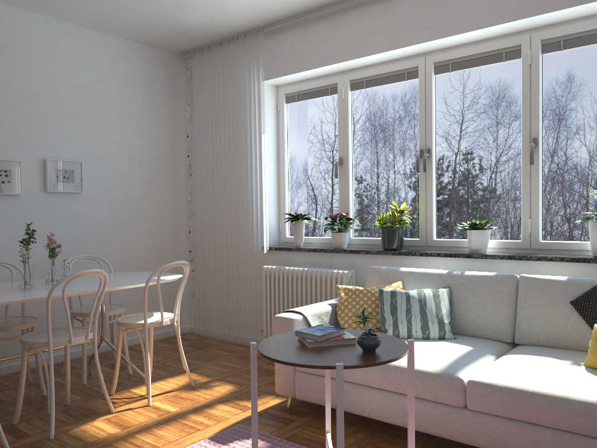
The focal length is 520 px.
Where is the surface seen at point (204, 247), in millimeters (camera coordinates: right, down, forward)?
(-937, 140, 5176)

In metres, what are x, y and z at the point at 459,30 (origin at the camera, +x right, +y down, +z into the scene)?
(1.11, -1.39, 3.56)

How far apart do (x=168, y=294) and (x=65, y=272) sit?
5.68 feet

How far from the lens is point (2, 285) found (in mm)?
3450

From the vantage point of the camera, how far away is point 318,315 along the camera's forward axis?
3274mm

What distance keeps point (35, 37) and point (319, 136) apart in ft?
8.17

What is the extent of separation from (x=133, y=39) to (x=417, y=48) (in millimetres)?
2709

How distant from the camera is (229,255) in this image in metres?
4.97

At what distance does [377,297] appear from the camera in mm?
3365

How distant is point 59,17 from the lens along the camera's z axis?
4344 mm

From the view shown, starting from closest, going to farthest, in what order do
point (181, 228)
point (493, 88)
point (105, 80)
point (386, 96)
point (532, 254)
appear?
point (532, 254)
point (493, 88)
point (386, 96)
point (105, 80)
point (181, 228)

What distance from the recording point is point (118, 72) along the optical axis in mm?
4820

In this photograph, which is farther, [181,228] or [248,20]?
[181,228]

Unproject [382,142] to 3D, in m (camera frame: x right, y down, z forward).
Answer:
(0.69, -0.74, 4.26)

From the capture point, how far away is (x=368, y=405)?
2.78m

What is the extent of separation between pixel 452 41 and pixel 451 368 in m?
2.37

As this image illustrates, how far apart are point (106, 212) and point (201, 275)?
3.66 feet

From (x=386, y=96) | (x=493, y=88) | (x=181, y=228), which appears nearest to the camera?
(x=493, y=88)

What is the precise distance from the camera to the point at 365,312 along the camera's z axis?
2028 mm

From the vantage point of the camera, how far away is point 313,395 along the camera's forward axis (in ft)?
9.89

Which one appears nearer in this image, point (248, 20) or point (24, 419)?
point (24, 419)

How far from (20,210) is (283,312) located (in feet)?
7.89

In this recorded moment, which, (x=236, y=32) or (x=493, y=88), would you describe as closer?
(x=493, y=88)
